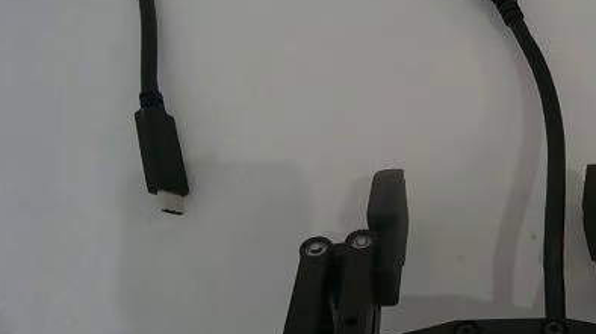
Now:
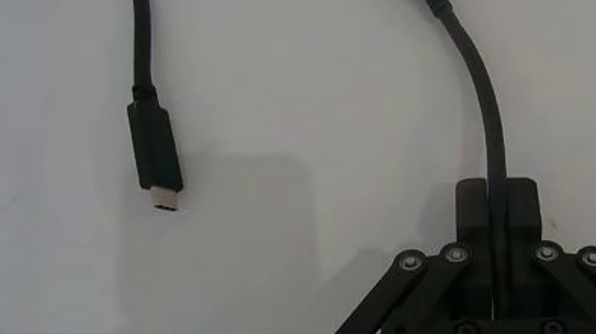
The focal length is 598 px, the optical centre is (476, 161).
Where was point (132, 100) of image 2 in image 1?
[139, 107]
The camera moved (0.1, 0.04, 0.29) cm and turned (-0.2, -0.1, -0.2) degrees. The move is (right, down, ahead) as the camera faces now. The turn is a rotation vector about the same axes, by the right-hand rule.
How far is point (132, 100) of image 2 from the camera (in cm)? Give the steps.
Match in image 1: (139, 107)
Lens distortion: small
Corrected for the turn = (139, 107) rotated by (0.2, 0.1, 0.2) degrees = (140, 104)
Parallax in x = 140 - 132 = 8 px, too small to triangulate
Estimated depth ≈ 17.7 cm
